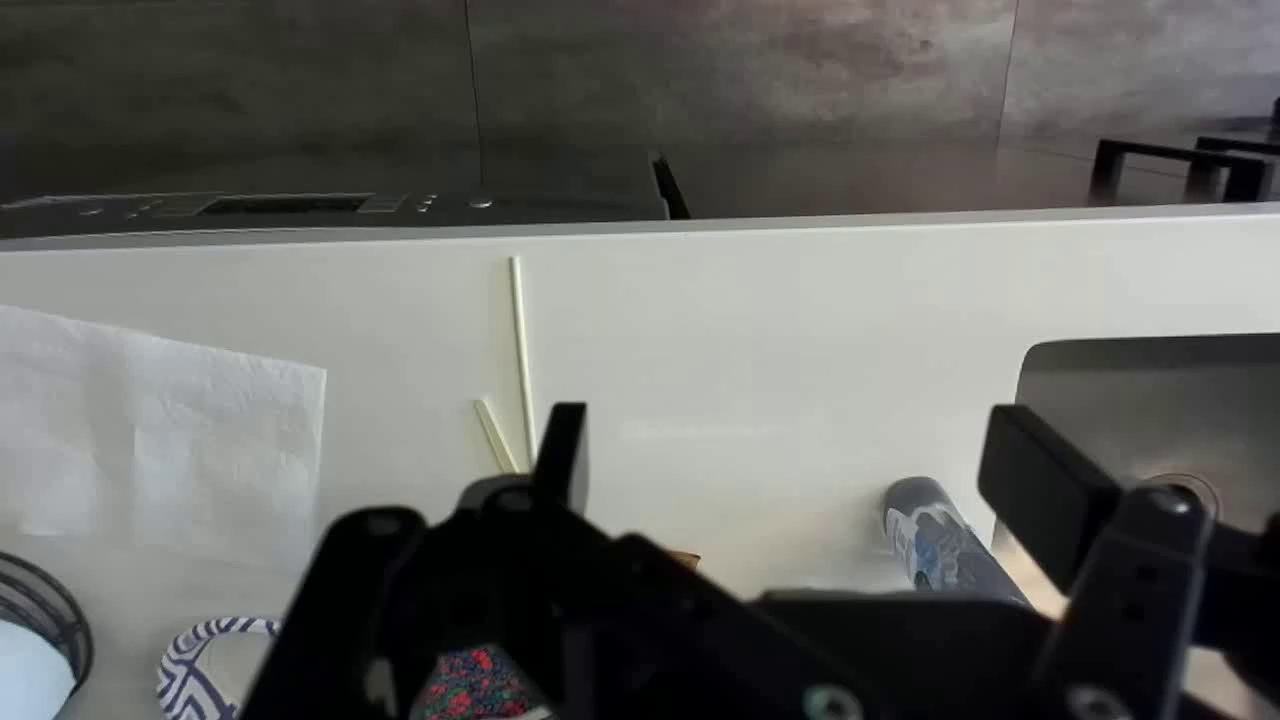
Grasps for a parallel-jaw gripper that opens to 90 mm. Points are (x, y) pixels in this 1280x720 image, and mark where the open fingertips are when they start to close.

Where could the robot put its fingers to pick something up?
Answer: [[925, 588], [995, 534]]

